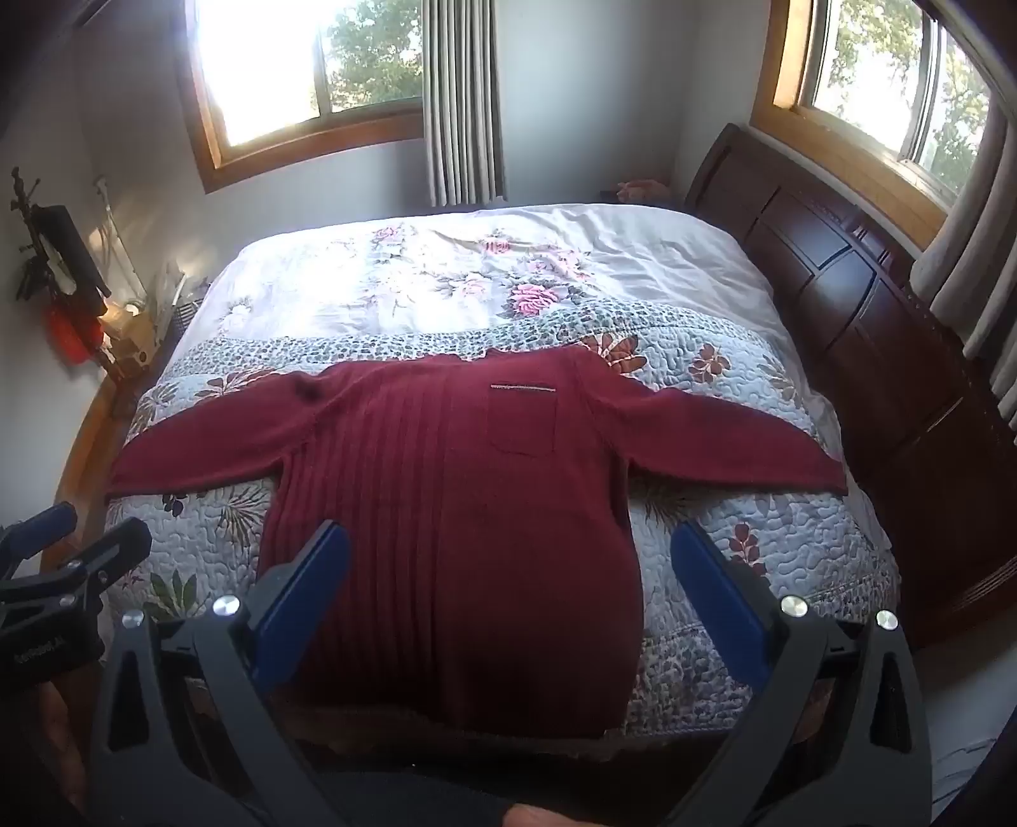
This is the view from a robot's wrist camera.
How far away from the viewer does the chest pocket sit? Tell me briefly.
Maybe 491 mm.

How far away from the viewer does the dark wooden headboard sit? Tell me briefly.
Maybe 936 mm.

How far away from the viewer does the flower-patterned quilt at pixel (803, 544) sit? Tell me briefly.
Maybe 405 mm.

